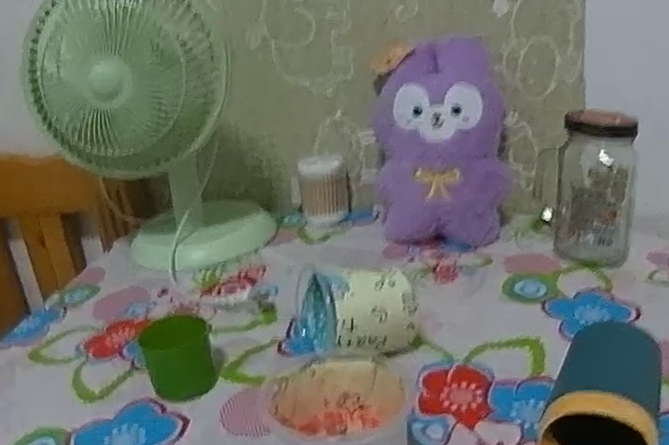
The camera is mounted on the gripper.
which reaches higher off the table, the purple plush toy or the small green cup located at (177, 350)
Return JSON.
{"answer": "purple plush toy"}
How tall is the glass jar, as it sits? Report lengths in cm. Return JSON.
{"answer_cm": 13.9}
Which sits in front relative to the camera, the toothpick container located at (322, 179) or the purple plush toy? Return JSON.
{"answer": "purple plush toy"}
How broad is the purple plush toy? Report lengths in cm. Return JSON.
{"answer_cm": 12.3}
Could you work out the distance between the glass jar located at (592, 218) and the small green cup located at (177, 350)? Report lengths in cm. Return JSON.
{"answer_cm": 38.6}
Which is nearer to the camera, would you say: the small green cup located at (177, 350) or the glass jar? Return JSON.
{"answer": "small green cup"}
